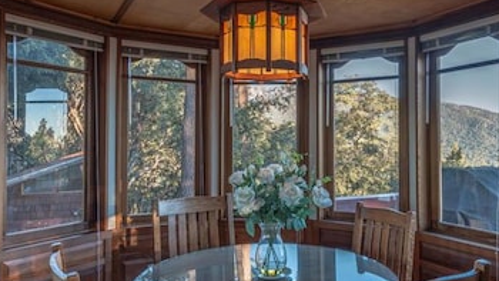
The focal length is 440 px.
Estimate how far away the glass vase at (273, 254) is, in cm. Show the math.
Edge pixels: (270, 223), (270, 280)
True size ≈ 29.4 cm
Apparent size = 280 − 223 = 57 px
Depth = focal length × true size / apparent size = 440 × 29.4 / 57 = 226.9 cm
